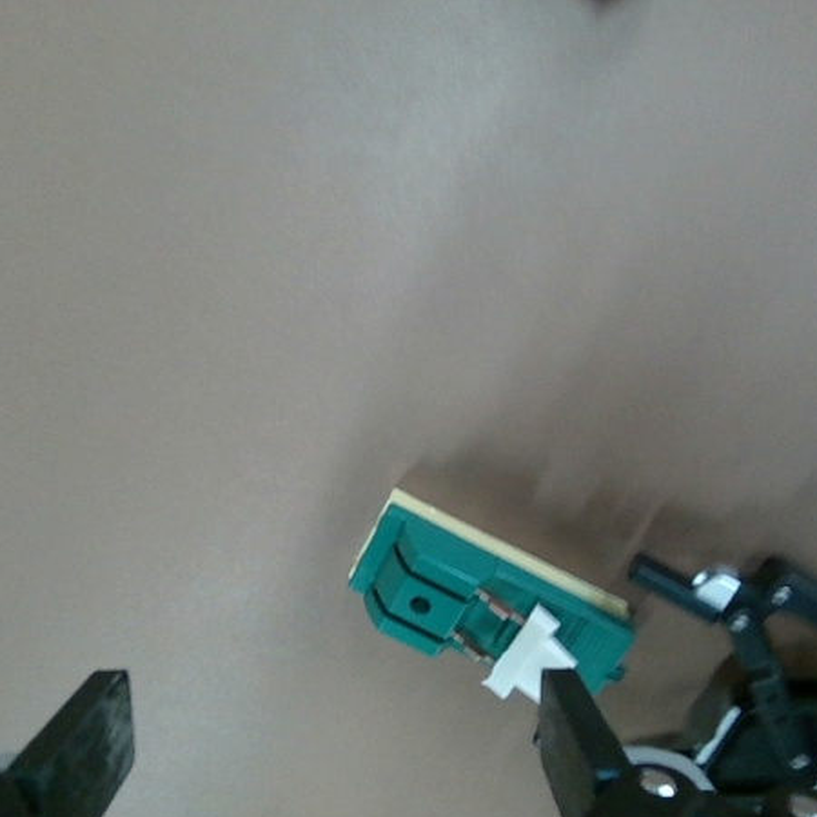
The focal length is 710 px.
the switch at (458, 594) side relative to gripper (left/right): right
